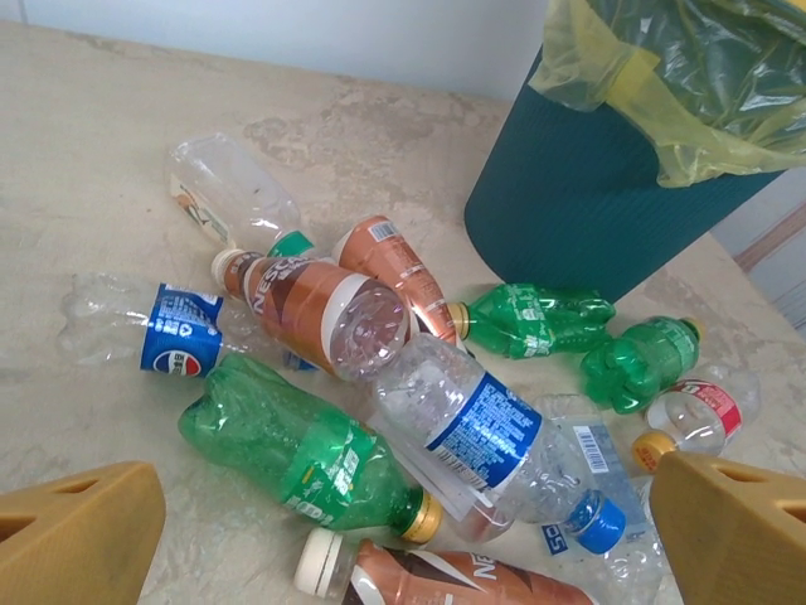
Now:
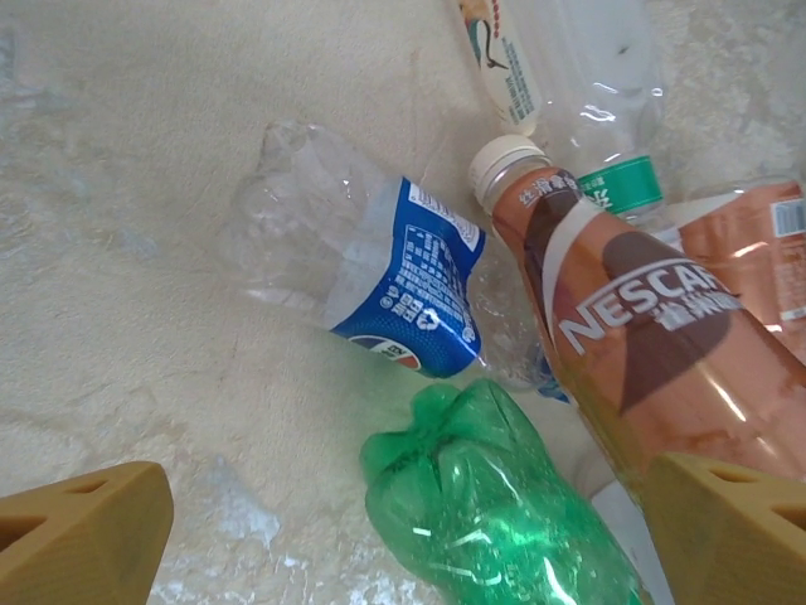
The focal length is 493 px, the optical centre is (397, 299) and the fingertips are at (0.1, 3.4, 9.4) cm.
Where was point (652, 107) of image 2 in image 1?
[288, 209]
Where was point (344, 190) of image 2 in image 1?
[126, 293]
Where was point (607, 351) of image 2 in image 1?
[267, 302]
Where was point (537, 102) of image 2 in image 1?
[226, 228]
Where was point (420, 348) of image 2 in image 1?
[188, 347]
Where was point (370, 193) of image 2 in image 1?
[141, 291]
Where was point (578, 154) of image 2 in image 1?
[260, 243]
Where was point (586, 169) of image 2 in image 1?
[268, 247]
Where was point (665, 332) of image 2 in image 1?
[282, 280]
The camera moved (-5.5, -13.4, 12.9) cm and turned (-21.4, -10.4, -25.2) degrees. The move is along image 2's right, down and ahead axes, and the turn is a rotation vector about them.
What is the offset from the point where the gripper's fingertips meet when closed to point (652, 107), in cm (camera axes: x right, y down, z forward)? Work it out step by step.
Same point in image 1: (288, 209)
Lens distortion: small
With the camera's turn undone = (288, 209) rotated by (21.4, 10.4, 25.2) degrees = (467, -22)
Disparity in x = 467 - 652 = -185 px
Pixels from centre = 467 - 397 = 70 px
Depth = (focal length * move right - pixels from centre * move ahead) / disparity = (493 * (-5.5) - 70 * 12.9) / (-185) = (-2711.5 - 903) / (-185) = -3614.5 / (-185) = 19.5 cm
Right of the camera ~ 10.2 cm
Down from the camera ~ -7.7 cm
From the fingertips = (right, down, depth) - fingertips = (10.2, -7.7, 19.5) - (0.1, 3.4, 9.4) = (10.1, -11.1, 10.1) cm
Between the fingers? no
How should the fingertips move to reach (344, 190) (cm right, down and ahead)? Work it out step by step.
Same point in image 1: (126, 293)
Lens distortion: small
With the camera's turn undone = (126, 293) rotated by (21.4, 10.4, 25.2) degrees = (277, 8)
Disparity in y = 8 - 190 = -182 px
Pixels from centre = 8 - 299 = -291 px
Depth = (focal length * move down - pixels from centre * move ahead) / disparity = (493 * (-13.4) - (-291) * 12.9) / (-182) = (-6606.2 - (-3753.9)) / (-182) = -2852.3 / (-182) = 15.7 cm
Right of the camera = (x - centre x) * depth / focal length = (344 - 397) * 15.7 / 493 = -1.7 cm
Down from the camera = (y - centre y) * depth / focal length = (190 - 299) * 15.7 / 493 = -3.5 cm
From the fingertips = (right, down, depth) - fingertips = (-1.7, -3.5, 15.7) - (0.1, 3.4, 9.4) = (-1.8, -6.9, 6.3) cm
Between the fingers? no
